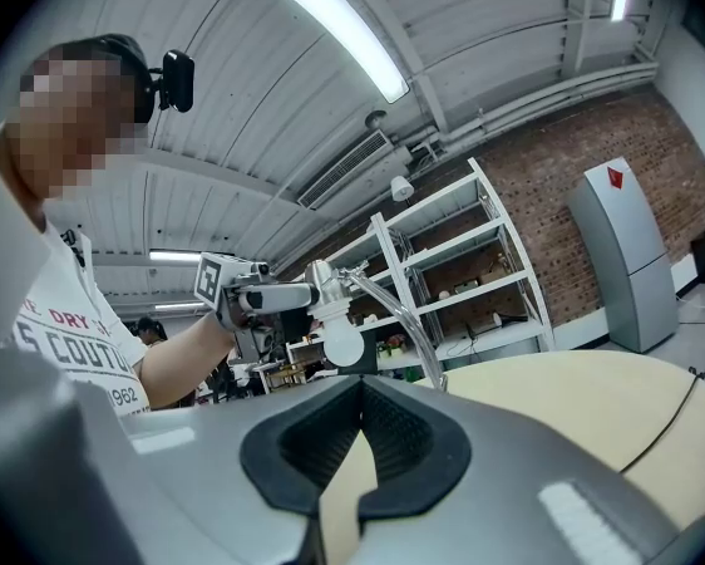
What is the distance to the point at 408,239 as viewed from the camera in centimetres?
211.8

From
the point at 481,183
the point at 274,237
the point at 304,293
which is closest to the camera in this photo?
the point at 304,293

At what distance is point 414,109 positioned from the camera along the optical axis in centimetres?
144.7

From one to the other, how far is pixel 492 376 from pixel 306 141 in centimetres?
223.0

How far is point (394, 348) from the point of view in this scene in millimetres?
1858

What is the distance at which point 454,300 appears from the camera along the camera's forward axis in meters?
1.330

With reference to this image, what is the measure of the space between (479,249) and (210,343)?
211.2 cm

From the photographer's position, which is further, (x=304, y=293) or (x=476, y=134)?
(x=476, y=134)

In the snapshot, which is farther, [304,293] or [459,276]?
[459,276]

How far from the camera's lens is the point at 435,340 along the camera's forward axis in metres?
1.831

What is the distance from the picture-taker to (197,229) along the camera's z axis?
7.145 feet

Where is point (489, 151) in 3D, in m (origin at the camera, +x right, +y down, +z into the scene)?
(1.489, -1.461, 1.541)

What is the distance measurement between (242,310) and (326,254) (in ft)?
9.267

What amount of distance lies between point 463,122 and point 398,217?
1.558 meters

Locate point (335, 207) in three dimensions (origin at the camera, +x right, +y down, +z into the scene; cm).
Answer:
(-22.0, -94.7, 231.6)

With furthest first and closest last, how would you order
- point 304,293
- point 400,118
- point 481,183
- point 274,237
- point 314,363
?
1. point 274,237
2. point 314,363
3. point 400,118
4. point 481,183
5. point 304,293

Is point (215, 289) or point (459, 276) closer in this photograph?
point (215, 289)

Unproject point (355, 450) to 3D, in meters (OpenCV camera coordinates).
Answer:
(0.002, 0.465, 0.424)

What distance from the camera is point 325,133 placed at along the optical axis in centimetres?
156.7

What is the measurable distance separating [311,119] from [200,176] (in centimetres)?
112.1

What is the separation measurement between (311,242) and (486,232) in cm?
248.3

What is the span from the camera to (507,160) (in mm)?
1441

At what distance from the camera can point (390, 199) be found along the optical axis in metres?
2.291
